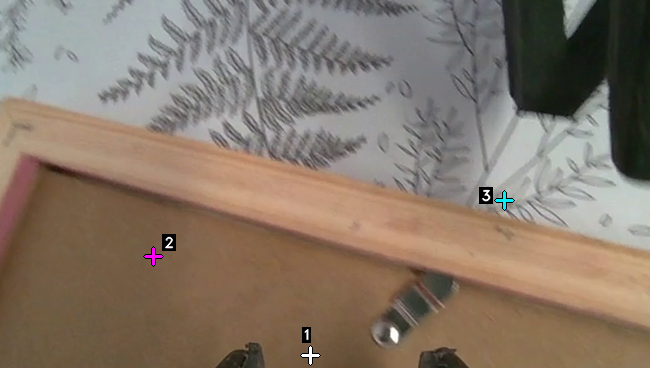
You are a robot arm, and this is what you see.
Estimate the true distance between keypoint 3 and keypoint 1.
62 mm.
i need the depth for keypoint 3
134 mm.
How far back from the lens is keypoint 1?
123 mm.
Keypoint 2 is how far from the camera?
138 mm.
